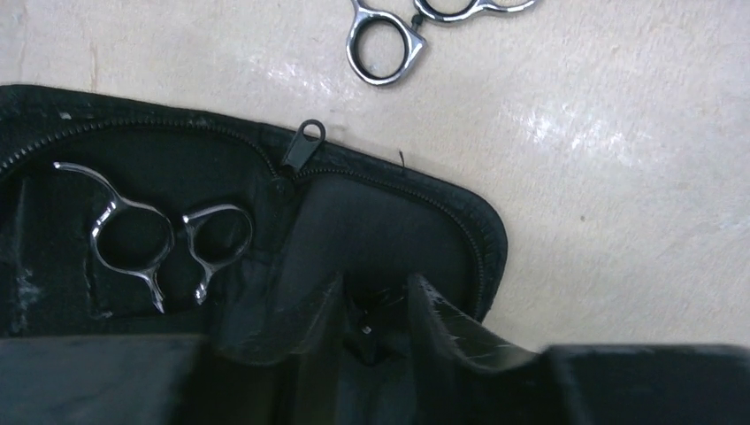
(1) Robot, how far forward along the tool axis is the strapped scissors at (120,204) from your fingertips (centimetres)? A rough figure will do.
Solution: approx. 2 cm
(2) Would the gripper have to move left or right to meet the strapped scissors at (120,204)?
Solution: left
